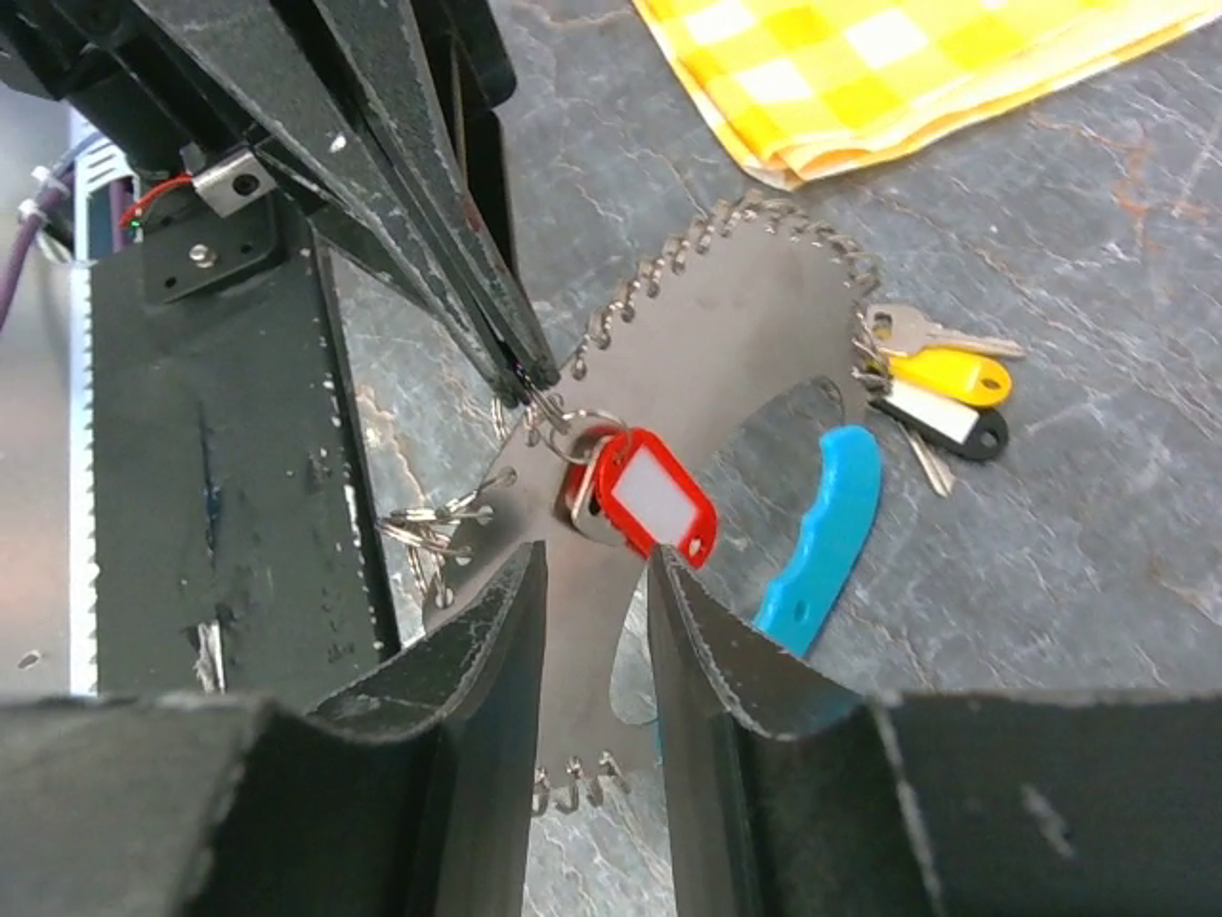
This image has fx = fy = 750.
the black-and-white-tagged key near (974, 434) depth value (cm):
23.9
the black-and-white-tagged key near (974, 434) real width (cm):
1.6
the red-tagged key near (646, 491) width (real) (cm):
2.1
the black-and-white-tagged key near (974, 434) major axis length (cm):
4.3
